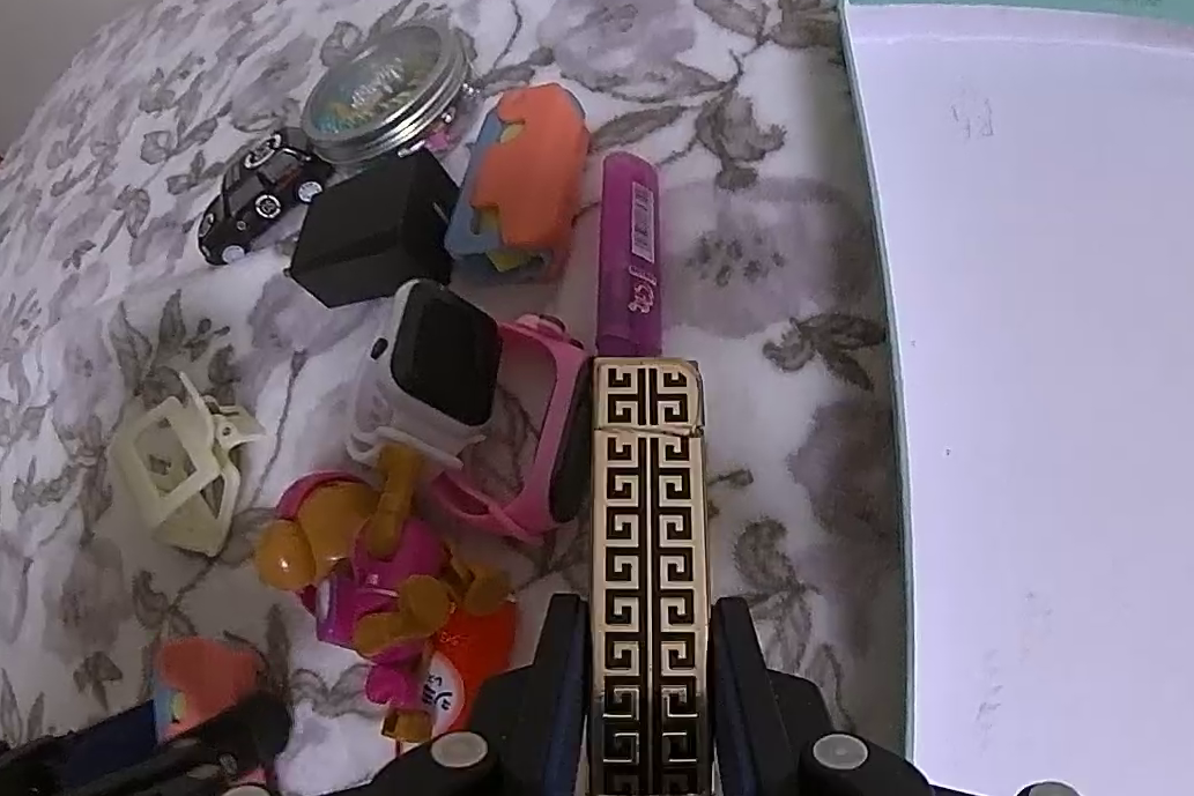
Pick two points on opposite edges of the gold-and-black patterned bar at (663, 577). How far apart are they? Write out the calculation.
Physical size ≈ 1.9 cm
Edge pixels: (592, 579), (707, 576)
Apparent size = √((707 - 592)² + (579 - 576)²) = 115 px
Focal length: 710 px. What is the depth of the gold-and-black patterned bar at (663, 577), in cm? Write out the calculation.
Distance = focal length · physical size / apparent size = 710 · 1.9 / 115 = 11.7 cm
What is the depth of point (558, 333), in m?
0.19
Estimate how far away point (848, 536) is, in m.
0.17
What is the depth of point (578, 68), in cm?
24.9
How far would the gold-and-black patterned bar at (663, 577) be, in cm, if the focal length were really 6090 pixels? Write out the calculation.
Distance = focal length · physical size / apparent size = 6090 · 1.9 / 115 = 100.6 cm
